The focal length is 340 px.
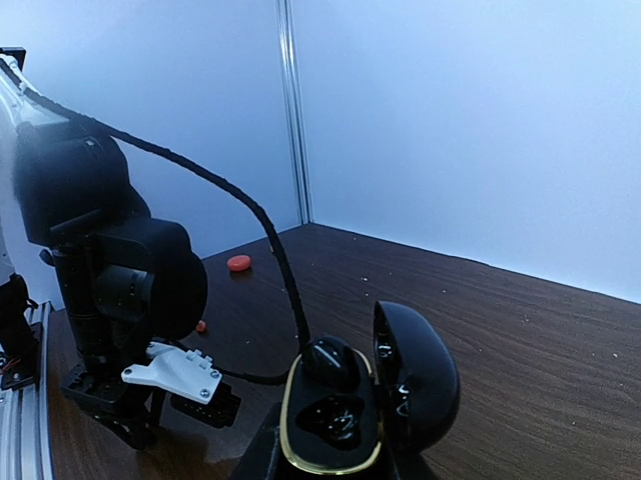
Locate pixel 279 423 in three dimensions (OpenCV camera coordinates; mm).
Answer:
(-11, 44, 72)

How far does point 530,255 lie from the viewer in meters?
0.535

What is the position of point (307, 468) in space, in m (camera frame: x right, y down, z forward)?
(-0.004, 0.048, 0.059)

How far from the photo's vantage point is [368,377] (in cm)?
8.5

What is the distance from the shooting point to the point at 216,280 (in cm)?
63.0

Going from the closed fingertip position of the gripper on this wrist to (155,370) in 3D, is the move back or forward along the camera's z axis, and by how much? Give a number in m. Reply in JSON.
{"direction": "forward", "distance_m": 0.134}

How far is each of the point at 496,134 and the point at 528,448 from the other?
495mm

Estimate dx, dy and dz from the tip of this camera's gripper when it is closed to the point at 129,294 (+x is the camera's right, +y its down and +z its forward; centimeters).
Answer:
(-11.3, -2.2, 7.8)

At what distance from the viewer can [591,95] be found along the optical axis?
0.381 metres

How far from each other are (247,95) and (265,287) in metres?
0.512

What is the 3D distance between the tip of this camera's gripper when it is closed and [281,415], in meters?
0.027

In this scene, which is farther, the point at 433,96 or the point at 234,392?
the point at 433,96

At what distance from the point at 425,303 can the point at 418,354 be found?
43.1cm

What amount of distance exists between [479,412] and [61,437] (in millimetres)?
441

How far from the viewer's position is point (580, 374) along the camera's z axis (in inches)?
11.14

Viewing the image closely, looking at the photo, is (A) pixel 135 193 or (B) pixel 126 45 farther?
(B) pixel 126 45

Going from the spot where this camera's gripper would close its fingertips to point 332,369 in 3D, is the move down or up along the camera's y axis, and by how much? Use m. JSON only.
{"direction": "up", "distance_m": 0.021}

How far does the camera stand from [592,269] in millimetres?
448

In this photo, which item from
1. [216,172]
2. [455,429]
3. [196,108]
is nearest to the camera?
[455,429]

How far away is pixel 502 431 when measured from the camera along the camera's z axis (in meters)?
0.246

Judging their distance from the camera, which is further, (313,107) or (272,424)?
(313,107)

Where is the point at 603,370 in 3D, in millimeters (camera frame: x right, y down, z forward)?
(318, 152, 277)

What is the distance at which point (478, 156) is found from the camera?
568 millimetres

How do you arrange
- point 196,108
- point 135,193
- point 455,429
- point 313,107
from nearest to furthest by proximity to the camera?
point 135,193
point 455,429
point 196,108
point 313,107

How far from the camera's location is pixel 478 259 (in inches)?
24.51

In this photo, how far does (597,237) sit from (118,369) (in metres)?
0.651

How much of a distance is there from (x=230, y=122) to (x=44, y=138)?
667 mm
